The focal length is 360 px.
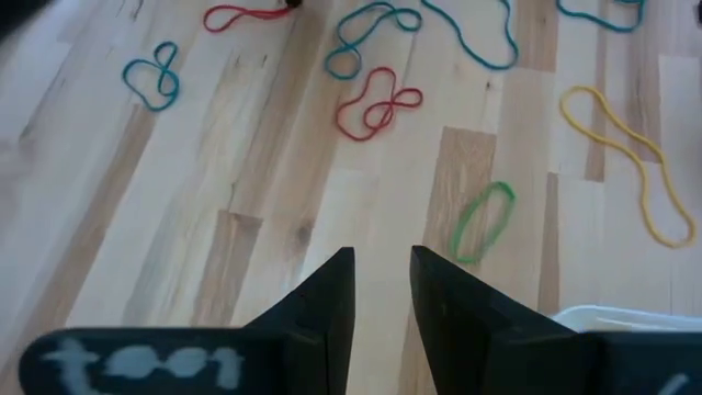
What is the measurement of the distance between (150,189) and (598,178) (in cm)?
38.0

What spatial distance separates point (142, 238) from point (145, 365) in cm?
30.8

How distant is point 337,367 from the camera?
0.07m

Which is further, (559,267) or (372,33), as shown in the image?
(372,33)

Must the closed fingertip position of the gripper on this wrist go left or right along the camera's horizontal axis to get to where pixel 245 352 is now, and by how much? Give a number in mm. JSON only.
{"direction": "left", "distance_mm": 21}

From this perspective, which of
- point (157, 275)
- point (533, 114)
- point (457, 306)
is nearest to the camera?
point (457, 306)

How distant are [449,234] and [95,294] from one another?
0.952 ft

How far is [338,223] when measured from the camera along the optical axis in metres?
0.29

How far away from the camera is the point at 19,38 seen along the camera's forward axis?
1.254 ft

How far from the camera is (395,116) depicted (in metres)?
0.32

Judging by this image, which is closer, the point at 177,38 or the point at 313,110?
the point at 313,110

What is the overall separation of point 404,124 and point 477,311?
0.872 ft

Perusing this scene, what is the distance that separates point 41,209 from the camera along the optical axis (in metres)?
0.32

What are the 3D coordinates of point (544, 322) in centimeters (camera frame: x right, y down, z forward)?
(3.4, 2.1, 6.2)

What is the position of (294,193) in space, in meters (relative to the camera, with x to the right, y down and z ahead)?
(-0.050, -0.007, 0.302)

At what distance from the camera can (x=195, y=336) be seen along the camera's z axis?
3.6 cm

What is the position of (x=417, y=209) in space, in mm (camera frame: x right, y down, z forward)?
(52, 6, 290)

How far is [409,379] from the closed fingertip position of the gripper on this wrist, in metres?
0.18

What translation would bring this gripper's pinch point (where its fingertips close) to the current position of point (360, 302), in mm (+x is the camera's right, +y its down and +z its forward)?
(-5, 58, 160)

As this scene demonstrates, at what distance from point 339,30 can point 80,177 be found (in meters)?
0.28

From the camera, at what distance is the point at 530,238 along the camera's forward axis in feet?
0.90

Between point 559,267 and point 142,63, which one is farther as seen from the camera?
point 142,63

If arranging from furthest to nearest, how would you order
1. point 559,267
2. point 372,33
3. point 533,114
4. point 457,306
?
point 372,33, point 533,114, point 559,267, point 457,306

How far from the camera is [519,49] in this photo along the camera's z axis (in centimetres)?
33.2

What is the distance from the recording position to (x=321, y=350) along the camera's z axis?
0.176 feet

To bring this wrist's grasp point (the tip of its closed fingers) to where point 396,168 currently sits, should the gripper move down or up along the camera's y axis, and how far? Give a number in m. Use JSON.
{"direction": "up", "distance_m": 0.047}

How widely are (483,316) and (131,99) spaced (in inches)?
15.38
